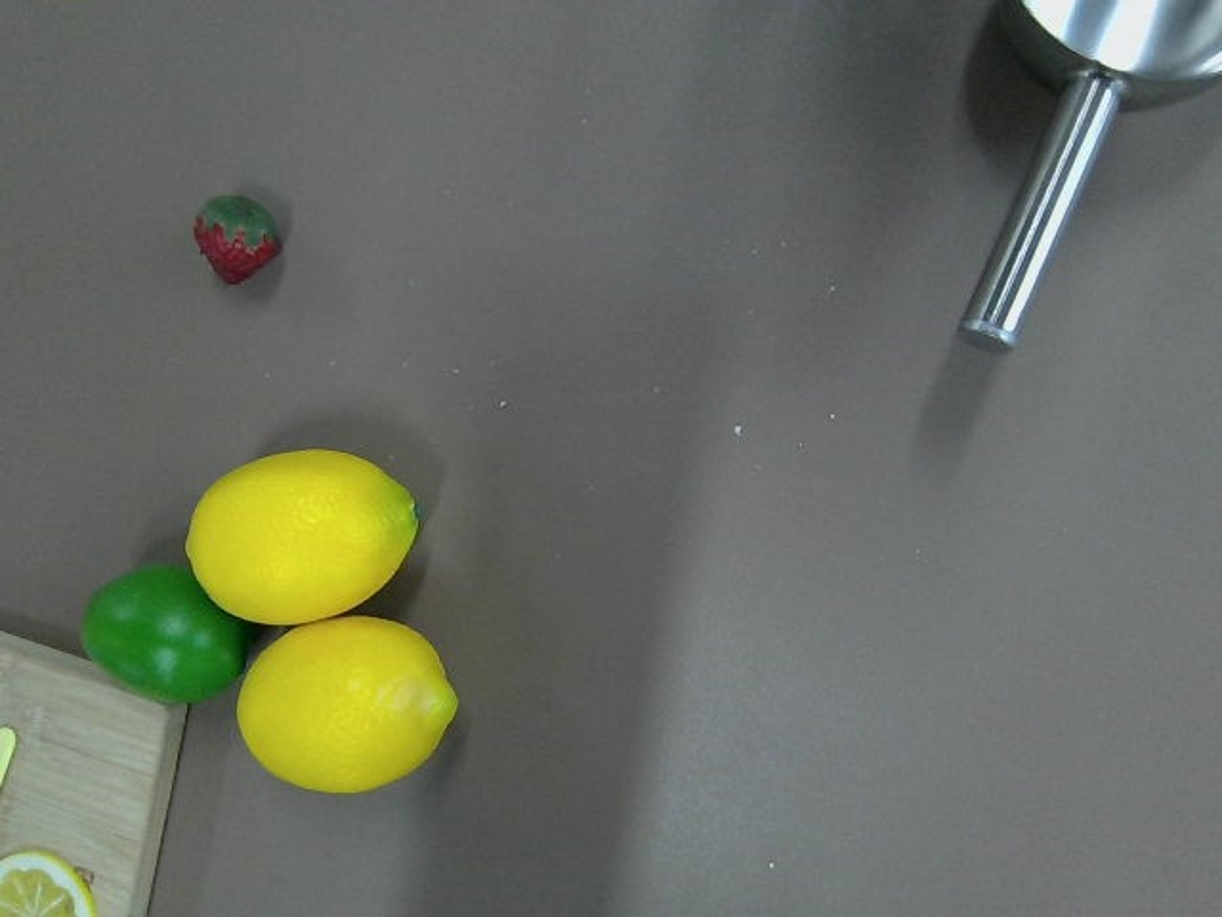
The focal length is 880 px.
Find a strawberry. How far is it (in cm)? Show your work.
Pixel: (235, 230)
Opposite edges: (206, 256), (266, 211)
Apparent span = √((266 − 206)² + (256 − 211)²) = 75 px
Real span ≈ 3.0 cm
Distance = focal length × real span ÷ apparent span = 880 × 3.0 ÷ 75 = 35.2 cm
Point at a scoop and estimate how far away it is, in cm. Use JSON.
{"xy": [1114, 56], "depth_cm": 28.4}
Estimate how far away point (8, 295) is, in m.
0.405
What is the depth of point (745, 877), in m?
0.357
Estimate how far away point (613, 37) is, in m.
0.356
